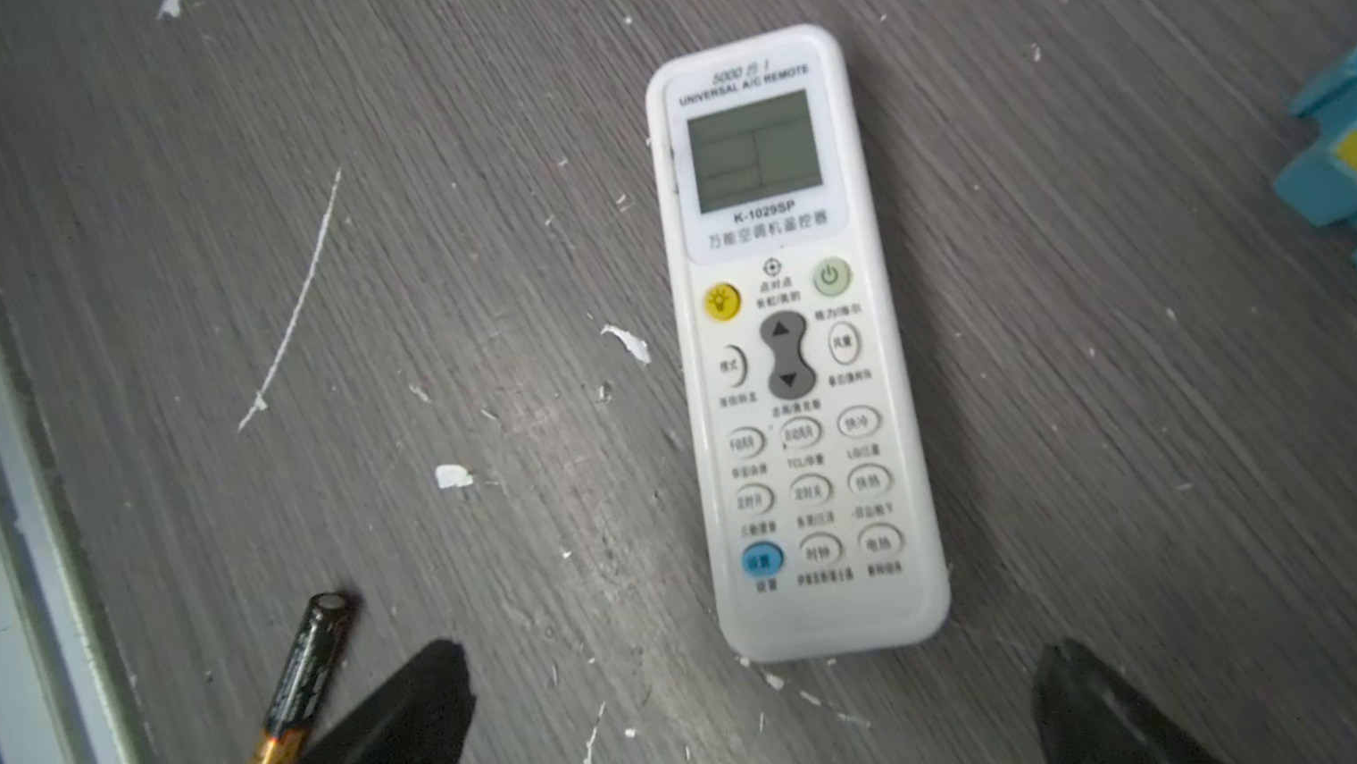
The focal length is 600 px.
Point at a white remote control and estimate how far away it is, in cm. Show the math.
Position in the image: (815, 490)
Opposite edges: (745, 40), (841, 651)
Size in pixels = √((841 − 745)² + (651 − 40)²) = 618 px
Real size ≈ 13.1 cm
Depth = focal length × real size ÷ size in pixels = 600 × 13.1 ÷ 618 = 12.7 cm
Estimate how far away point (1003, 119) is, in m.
0.153
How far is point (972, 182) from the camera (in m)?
0.152
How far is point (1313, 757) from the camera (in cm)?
12.5
